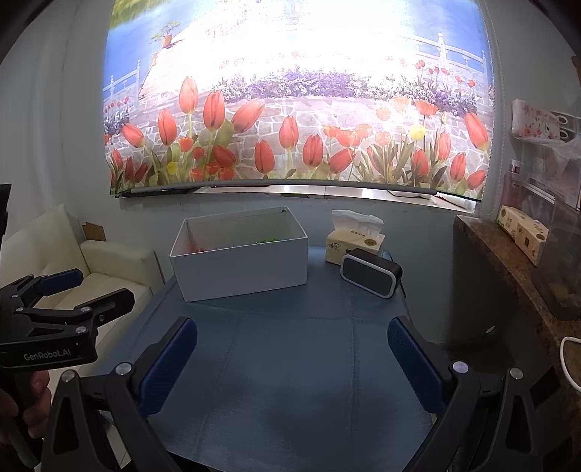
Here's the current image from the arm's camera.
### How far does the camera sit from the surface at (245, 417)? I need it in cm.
Around 24 centimeters.

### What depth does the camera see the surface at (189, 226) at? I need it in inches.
I'd estimate 23 inches.

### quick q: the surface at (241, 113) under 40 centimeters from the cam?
no

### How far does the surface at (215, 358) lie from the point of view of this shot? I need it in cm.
It's about 34 centimeters away.

